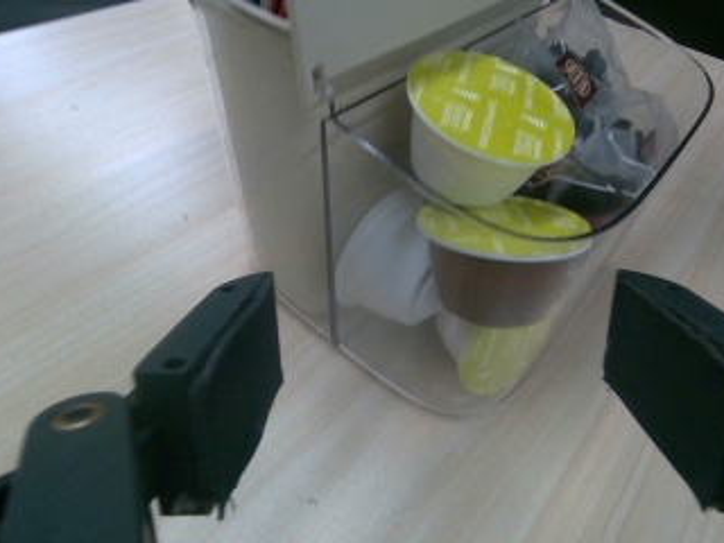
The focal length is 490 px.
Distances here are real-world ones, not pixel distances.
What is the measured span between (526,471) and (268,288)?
150mm

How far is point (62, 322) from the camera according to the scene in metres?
0.23

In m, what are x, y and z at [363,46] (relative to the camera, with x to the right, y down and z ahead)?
(0.001, -0.061, 0.133)

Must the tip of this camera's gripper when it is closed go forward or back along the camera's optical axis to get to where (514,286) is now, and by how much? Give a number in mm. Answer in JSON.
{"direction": "forward", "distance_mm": 28}

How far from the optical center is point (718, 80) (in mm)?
408

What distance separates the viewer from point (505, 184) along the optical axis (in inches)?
5.58

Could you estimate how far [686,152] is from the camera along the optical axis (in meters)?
0.33

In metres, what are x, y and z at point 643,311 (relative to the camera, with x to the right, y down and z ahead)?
(0.049, 0.007, 0.081)

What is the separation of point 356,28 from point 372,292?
91 millimetres

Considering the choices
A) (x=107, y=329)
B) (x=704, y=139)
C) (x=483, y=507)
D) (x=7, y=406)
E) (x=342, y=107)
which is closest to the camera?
(x=342, y=107)

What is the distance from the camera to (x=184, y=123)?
0.34 m

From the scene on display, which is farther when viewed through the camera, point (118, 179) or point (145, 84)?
point (145, 84)

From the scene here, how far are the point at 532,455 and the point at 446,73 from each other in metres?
0.15

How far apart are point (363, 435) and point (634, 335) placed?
13.5cm

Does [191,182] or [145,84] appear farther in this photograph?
[145,84]

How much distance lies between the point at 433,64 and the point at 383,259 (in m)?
0.07

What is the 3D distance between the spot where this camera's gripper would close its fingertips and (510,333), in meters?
0.06

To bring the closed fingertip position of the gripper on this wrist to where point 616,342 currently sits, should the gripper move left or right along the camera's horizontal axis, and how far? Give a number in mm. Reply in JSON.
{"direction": "right", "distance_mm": 30}

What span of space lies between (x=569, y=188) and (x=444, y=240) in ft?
0.18

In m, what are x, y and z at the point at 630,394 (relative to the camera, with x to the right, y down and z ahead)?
(0.048, 0.022, 0.085)

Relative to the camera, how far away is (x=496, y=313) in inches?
6.00

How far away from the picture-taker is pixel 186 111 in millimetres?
345

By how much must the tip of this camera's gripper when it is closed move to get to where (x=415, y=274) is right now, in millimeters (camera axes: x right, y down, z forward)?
(1, -6, 61)

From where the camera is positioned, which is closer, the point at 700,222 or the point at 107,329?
the point at 107,329

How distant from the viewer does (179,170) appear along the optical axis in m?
0.30

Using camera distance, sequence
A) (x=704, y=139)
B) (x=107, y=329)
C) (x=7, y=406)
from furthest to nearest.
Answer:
(x=704, y=139) > (x=107, y=329) > (x=7, y=406)

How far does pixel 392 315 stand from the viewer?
19.0 cm
